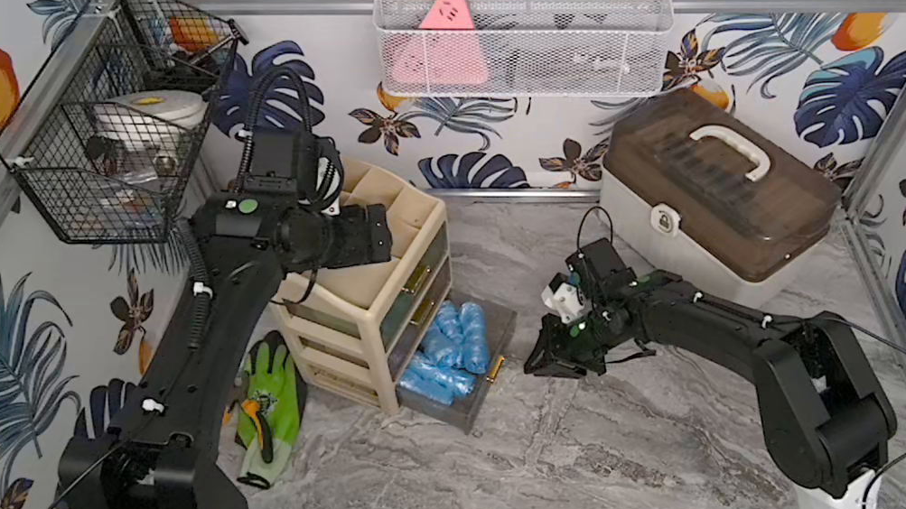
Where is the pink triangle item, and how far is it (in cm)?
(446, 38), 94.3 cm
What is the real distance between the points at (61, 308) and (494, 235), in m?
0.648
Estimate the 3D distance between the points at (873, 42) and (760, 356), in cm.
72.6
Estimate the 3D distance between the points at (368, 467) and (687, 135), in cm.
67.0
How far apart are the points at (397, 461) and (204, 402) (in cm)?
48.5
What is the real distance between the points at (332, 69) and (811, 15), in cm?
74.0
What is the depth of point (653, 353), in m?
0.825
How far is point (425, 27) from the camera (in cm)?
91.6
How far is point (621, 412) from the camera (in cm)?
97.2
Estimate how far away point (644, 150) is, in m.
1.016
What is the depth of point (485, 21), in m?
1.023
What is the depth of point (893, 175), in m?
1.179
